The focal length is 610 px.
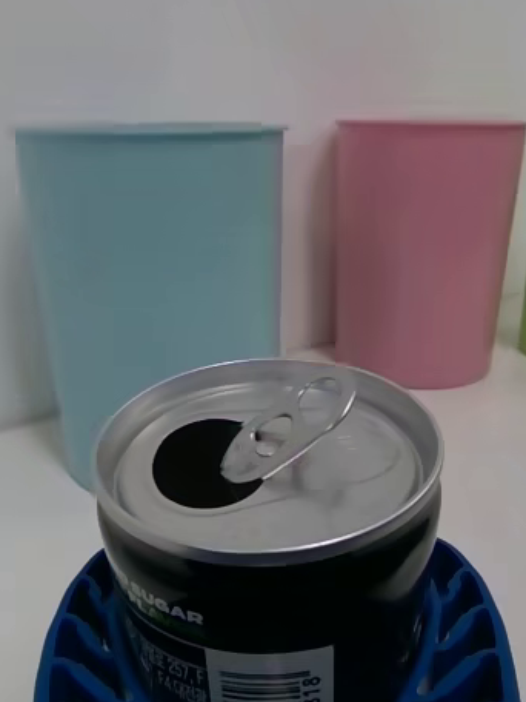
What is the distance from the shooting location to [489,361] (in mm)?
561

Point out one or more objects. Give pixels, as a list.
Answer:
- can (271,467)

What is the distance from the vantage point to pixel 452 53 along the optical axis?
60.5 centimetres

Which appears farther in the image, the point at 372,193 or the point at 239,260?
the point at 372,193

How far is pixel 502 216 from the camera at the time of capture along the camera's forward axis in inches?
19.39

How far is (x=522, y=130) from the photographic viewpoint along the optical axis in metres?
0.472

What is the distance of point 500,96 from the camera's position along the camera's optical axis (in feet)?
2.168

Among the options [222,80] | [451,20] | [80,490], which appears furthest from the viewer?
[451,20]

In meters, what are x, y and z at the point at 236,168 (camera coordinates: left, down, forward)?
(0.014, -0.095, 0.316)

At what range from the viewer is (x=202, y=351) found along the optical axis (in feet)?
1.135

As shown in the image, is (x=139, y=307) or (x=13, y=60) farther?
(x=13, y=60)

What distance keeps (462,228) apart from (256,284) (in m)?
0.216

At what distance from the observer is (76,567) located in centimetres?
33.2

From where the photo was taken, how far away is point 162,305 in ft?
1.080

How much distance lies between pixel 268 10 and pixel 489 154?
0.216 m

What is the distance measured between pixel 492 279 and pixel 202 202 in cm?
30.8

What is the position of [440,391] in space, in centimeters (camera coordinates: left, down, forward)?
(-15.6, 3.6, 52.8)

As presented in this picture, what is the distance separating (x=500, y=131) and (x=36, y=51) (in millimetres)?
341
